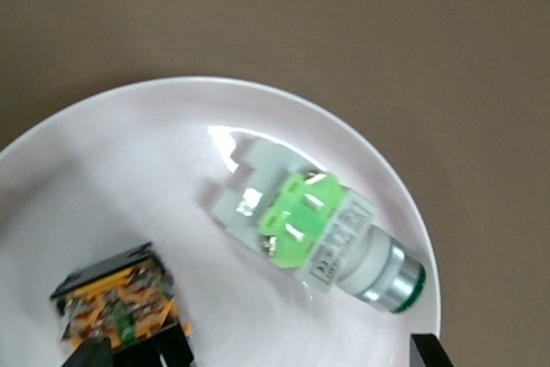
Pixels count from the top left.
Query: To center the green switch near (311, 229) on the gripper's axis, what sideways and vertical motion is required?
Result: 1.7 cm to the right, 3.5 cm up
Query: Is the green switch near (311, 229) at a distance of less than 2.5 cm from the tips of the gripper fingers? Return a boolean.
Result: False
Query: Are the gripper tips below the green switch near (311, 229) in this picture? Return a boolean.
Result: True
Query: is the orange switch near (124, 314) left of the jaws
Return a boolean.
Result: True
